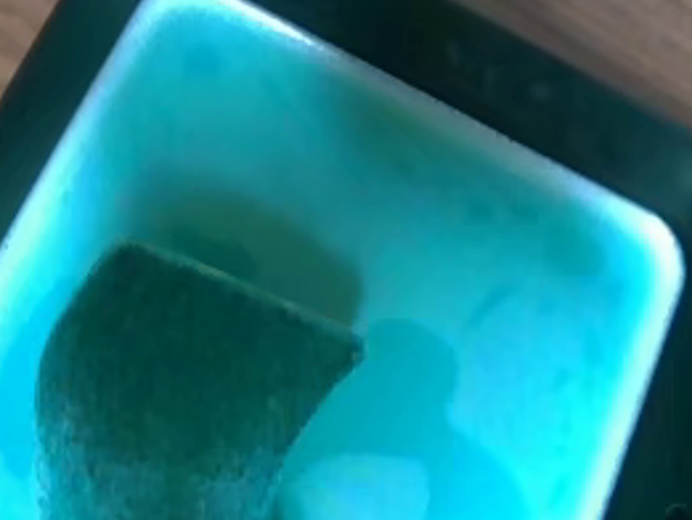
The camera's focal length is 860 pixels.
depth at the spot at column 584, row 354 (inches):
9.5
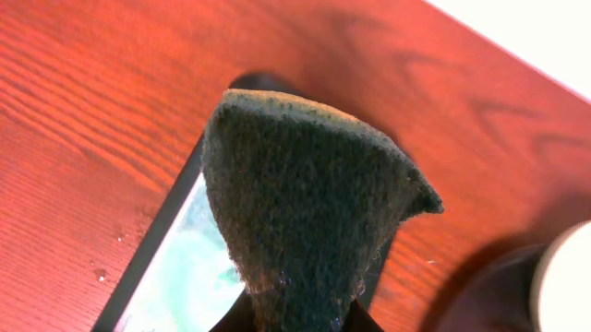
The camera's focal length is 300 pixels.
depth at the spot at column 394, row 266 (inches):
11.8
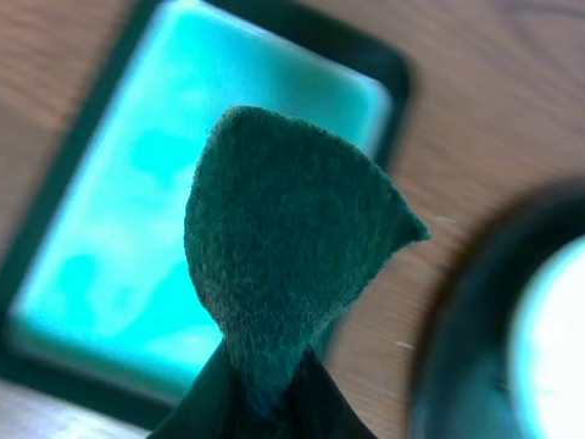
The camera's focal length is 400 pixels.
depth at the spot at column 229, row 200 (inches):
3.1
